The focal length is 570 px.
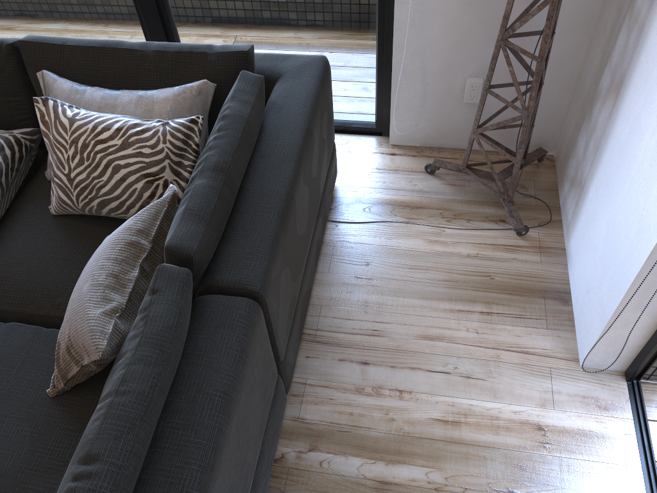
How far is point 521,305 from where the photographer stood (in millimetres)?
1924

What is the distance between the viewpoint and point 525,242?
82.5 inches

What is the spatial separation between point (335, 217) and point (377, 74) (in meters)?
0.61

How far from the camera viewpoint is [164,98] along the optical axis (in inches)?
66.9

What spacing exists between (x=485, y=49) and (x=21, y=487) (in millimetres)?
1946

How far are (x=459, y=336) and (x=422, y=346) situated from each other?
0.42ft

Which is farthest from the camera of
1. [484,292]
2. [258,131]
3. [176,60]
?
[484,292]

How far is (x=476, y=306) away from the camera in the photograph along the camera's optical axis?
6.34 ft

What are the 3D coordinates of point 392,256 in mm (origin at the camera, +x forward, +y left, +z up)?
(2087, -234, -4)

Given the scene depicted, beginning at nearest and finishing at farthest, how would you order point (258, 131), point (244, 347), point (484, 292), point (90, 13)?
point (244, 347)
point (258, 131)
point (484, 292)
point (90, 13)

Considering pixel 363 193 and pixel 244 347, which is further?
pixel 363 193

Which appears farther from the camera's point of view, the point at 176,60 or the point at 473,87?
the point at 473,87

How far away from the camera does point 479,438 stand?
1649 mm

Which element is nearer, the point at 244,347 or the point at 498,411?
the point at 244,347

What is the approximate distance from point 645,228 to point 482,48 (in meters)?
0.99

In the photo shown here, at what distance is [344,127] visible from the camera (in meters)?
2.53

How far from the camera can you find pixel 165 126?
1.60 m

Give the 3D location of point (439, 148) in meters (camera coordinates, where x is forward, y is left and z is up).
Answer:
(2.44, -0.47, 0.46)

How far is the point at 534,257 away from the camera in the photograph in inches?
80.7

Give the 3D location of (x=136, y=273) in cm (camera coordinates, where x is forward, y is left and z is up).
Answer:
(130, 44, -4)

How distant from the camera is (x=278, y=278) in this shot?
1430 millimetres

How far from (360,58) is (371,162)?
42 cm

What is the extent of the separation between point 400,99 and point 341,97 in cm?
28
